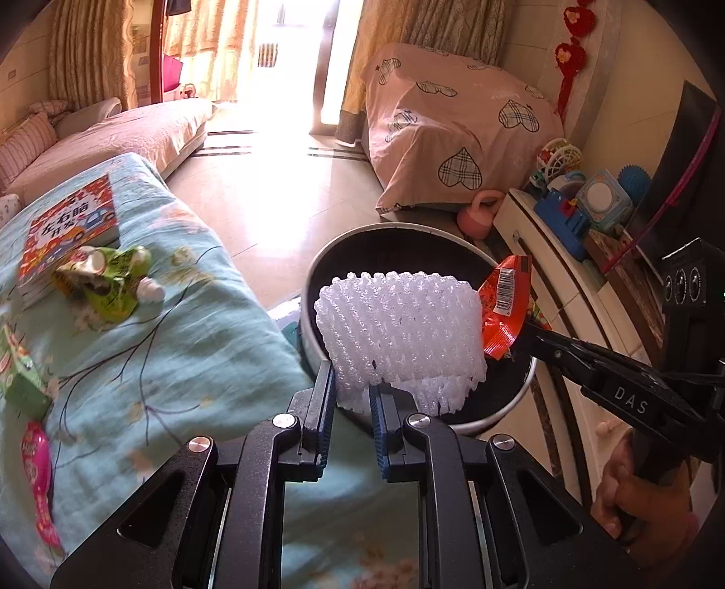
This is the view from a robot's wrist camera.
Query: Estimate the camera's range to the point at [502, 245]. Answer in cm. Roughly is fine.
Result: 111
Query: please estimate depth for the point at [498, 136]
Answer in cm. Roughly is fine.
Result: 90
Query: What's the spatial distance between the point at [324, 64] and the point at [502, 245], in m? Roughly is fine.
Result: 1.72
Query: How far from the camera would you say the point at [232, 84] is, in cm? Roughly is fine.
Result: 236
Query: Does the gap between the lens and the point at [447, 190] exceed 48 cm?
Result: yep
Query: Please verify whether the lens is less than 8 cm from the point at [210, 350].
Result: nope
